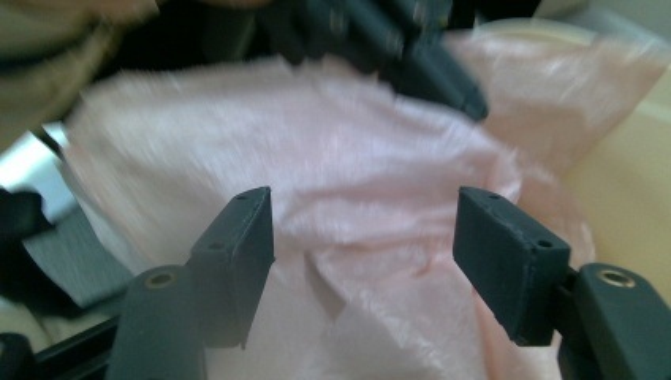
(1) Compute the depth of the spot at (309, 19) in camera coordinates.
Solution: 12.6 cm
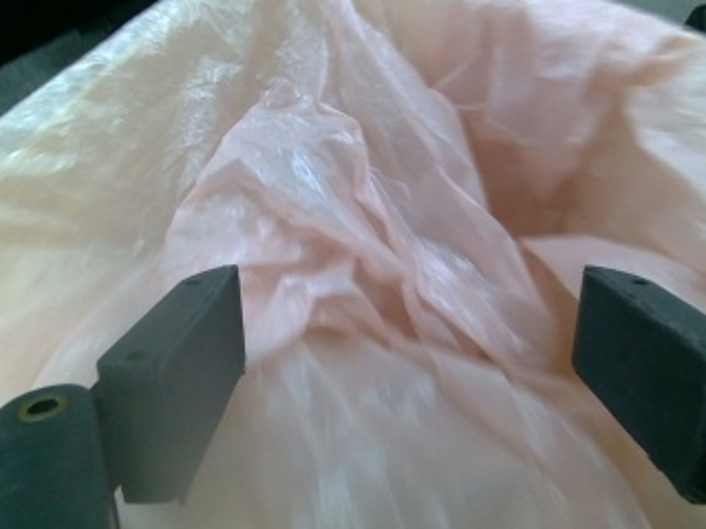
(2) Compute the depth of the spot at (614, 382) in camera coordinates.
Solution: 8.8 cm
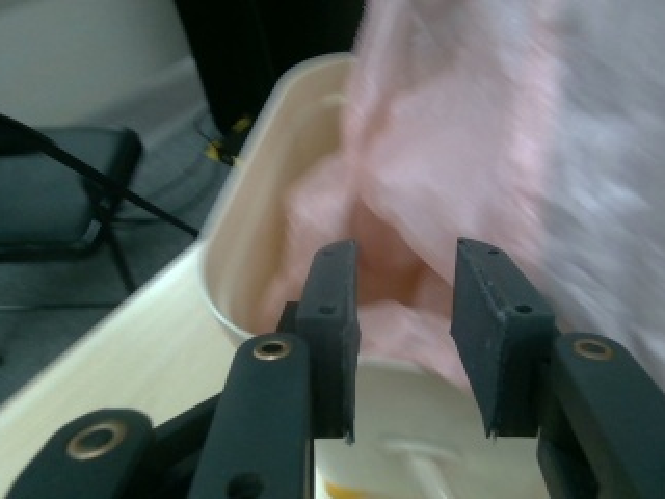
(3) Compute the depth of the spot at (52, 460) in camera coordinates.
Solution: 5.4 cm
